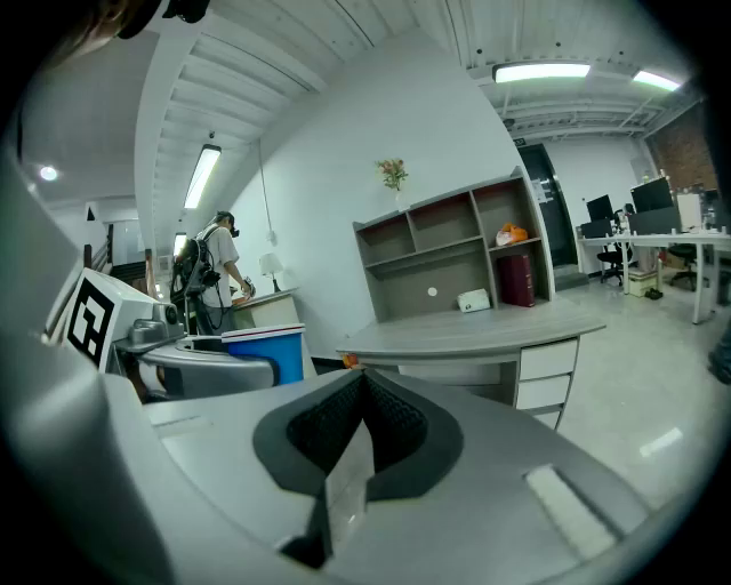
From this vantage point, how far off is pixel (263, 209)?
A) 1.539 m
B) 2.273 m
A
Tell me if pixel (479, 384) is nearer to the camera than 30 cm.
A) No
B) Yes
A
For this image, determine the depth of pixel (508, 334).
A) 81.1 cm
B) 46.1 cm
B
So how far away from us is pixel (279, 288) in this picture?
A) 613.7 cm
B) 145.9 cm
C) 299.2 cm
B
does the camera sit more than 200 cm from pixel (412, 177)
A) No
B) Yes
A
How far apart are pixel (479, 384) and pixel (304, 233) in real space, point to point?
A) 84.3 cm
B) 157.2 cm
B
